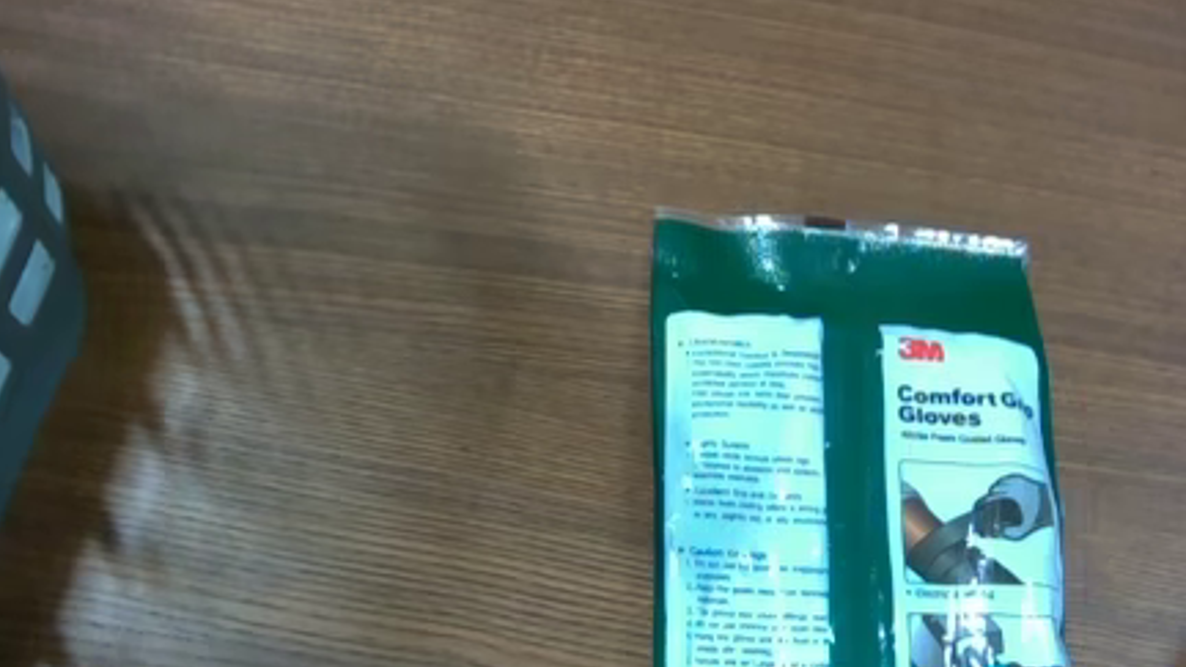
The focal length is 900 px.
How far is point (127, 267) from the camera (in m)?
0.290
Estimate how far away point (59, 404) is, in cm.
27.3
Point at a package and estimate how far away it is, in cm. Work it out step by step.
Position in the image: (863, 657)
Opposite edges: (660, 559), (1061, 559)
Span in the image = 1061 − 660 = 401 px
Real span ≈ 12.4 cm
Depth = focal length × real span ÷ span in the image = 900 × 12.4 ÷ 401 = 27.8 cm
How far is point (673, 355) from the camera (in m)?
0.290
